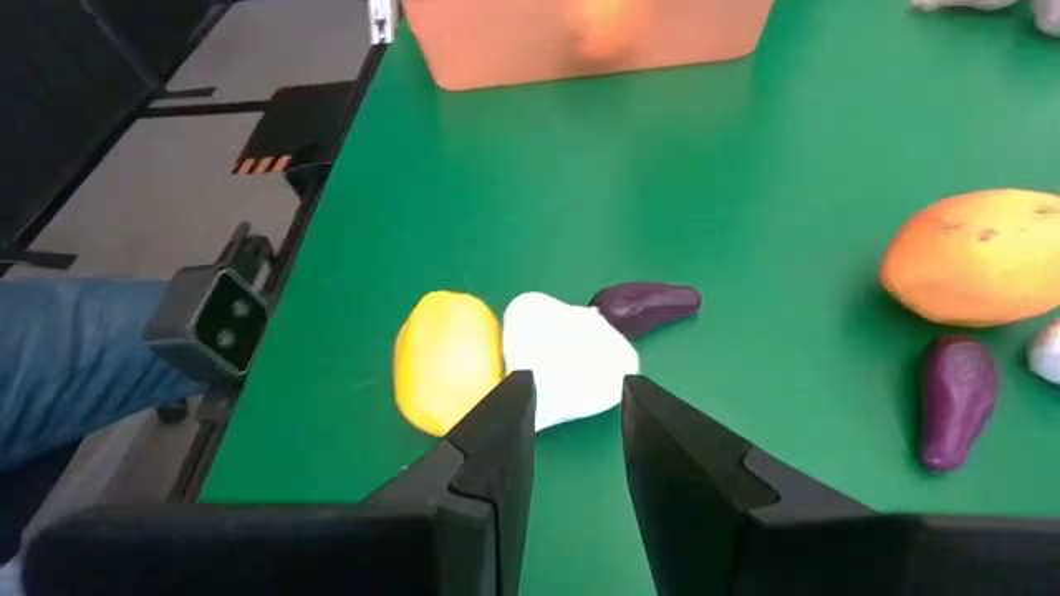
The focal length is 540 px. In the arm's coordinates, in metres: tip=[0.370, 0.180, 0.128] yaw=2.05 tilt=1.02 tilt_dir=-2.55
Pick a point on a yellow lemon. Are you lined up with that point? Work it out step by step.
Yellow lemon: pixel (448, 346)
Going straight down, the gripper lands at: (620, 541)
Error right in the picture: about -0.060 m
Error up in the picture: about 0.065 m
Picture right, in the arm's axes = (cos(yaw), sin(yaw)) = (cos(2.05), sin(2.05)) = (-0.461, 0.887)
Picture up, in the arm's axes = (-sin(yaw), cos(yaw)) = (-0.887, -0.461)
Move = error right * picture right + error up * picture up = -0.060 * (-0.461, 0.887) + 0.065 * (-0.887, -0.461) = (-0.030, -0.083) m
Goal = tip + move = (0.370, 0.180) + (-0.030, -0.083) = (0.340, 0.097) m
Distance to move = sqrt((-0.030)^2 + (-0.083)^2) = 0.088 m
Lined up (within 0.02 m)? 0.088 >= 0.02, so no
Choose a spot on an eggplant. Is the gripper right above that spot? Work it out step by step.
Eggplant: pixel (963, 373)
Going straight down, the gripper lands at: (620, 541)
Error right in the picture: about 0.141 m
Error up in the picture: about 0.052 m
Picture right, in the arm's axes = (cos(yaw), sin(yaw)) = (cos(2.05), sin(2.05)) = (-0.461, 0.887)
Picture up, in the arm's axes = (-sin(yaw), cos(yaw)) = (-0.887, -0.461)
Move = error right * picture right + error up * picture up = 0.141 * (-0.461, 0.887) + 0.052 * (-0.887, -0.461) = (-0.111, 0.101) m
Goal = tip + move = (0.370, 0.180) + (-0.111, 0.101) = (0.259, 0.281) m
Distance to move = sqrt((-0.111)^2 + 0.101^2) = 0.150 m
Lined up (within 0.02 m)? 0.150 >= 0.02, so no
